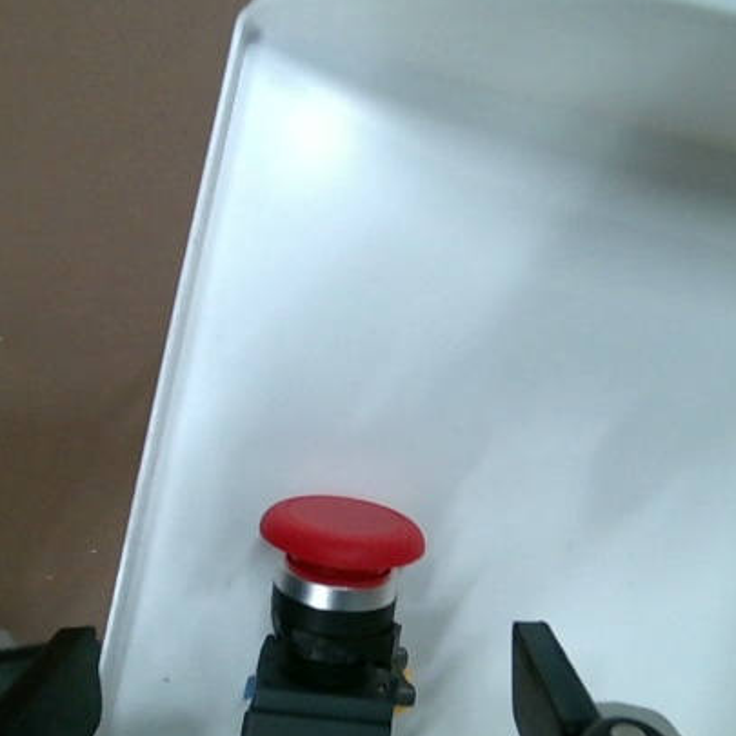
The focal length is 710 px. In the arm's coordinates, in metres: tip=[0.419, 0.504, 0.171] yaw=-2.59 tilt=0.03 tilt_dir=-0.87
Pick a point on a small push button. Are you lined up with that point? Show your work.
Small push button: pixel (324, 642)
Going straight down, the gripper lands at: (305, 636)
Error right in the picture ~ 0.005 m
Error up in the picture ~ 0.004 m
Picture right, in the arm's axes = (cos(yaw), sin(yaw)) = (cos(-2.59), sin(-2.59)) = (-0.852, -0.524)
Picture up, in the arm's axes = (-sin(yaw), cos(yaw)) = (0.524, -0.852)
Move = error right * picture right + error up * picture up = 0.005 * (-0.852, -0.524) + 0.004 * (0.524, -0.852) = (-0.002, -0.006) m
Goal = tip + move = (0.419, 0.504) + (-0.002, -0.006) = (0.417, 0.498) m
Distance to move = sqrt((-0.002)**2 + (-0.006)**2) = 0.006 m
Lined up (within 0.02 m)? 0.006 < 0.02, so yes
